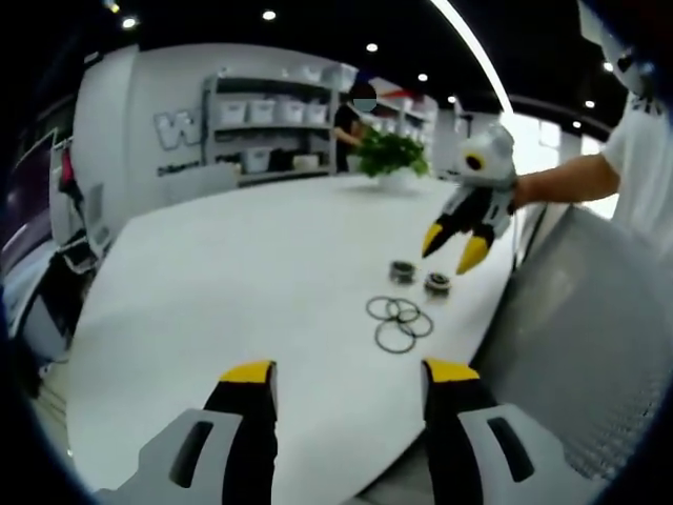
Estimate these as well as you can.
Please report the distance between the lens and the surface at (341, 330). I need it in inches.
9.5 inches.
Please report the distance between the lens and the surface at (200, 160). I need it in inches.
77.7 inches.
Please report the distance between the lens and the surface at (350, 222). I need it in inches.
22.5 inches.
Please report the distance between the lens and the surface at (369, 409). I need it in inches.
6.2 inches.
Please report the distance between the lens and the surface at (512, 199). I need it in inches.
8.3 inches.
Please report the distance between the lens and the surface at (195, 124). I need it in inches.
68.2 inches.
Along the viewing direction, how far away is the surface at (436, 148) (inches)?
176.1 inches.
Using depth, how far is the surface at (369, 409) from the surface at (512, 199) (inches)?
11.0 inches.
